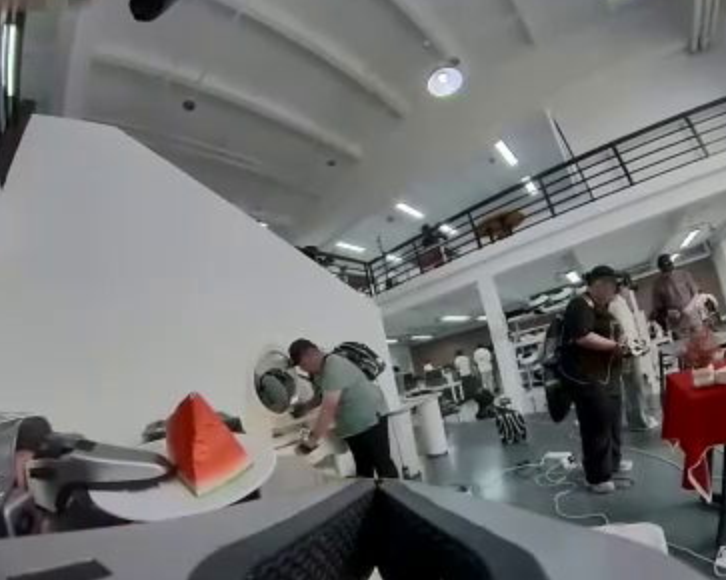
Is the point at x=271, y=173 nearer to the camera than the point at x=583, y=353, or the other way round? The point at x=583, y=353.
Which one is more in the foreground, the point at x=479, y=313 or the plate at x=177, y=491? The plate at x=177, y=491.
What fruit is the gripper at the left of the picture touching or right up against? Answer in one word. Watermelon
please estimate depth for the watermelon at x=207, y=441 0.19m.
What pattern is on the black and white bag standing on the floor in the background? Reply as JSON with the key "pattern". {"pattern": "stripes"}
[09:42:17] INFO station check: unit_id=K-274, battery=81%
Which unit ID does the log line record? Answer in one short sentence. The log line records unit ID K-274.
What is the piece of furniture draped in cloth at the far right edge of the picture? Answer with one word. Table
